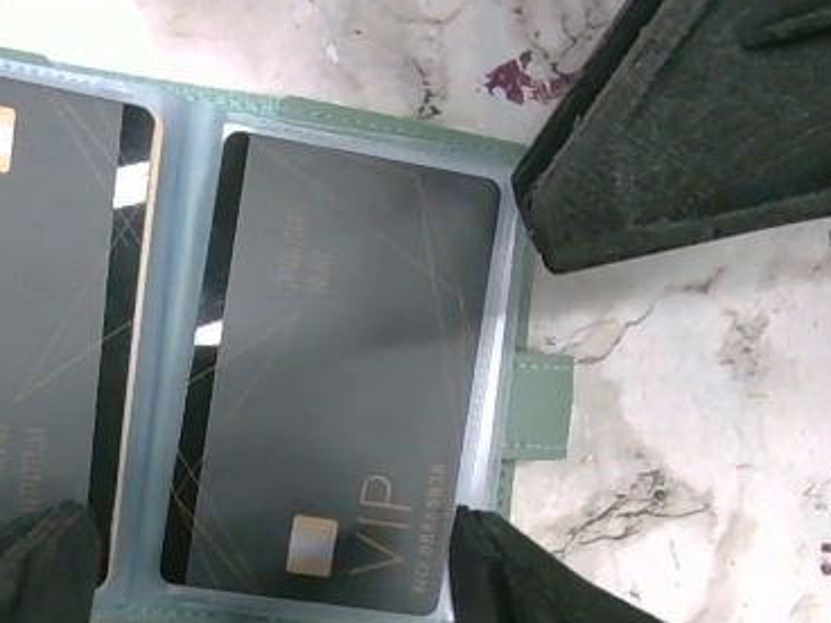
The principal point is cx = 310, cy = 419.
Question: Quick one: the dark VIP card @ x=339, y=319 relative to the gripper fingertips, in mm, axes x right, y down, z forward?
Answer: (12, -38, 18)

